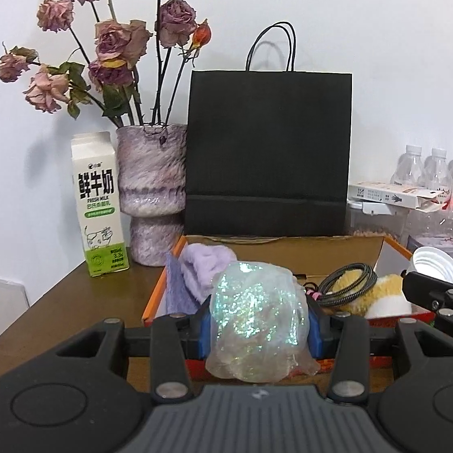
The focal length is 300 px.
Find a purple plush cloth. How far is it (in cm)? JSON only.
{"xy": [201, 260], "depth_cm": 30.7}
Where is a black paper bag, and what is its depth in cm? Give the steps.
Pixel: (268, 138)
Endpoints: (186, 151), (348, 155)
Size in pixels = sqrt((348 - 186)^2 + (155 - 151)^2) = 162 px
Physical size: about 24.7 cm
Distance from the camera = focal length * physical size / size in pixels = 300 * 24.7 / 162 = 45.7 cm
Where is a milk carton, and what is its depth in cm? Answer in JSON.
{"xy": [93, 151], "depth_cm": 41.0}
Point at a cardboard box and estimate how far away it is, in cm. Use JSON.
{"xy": [409, 197], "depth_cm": 41.7}
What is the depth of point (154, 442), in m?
0.042
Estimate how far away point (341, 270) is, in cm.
40.2
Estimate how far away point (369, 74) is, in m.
0.496
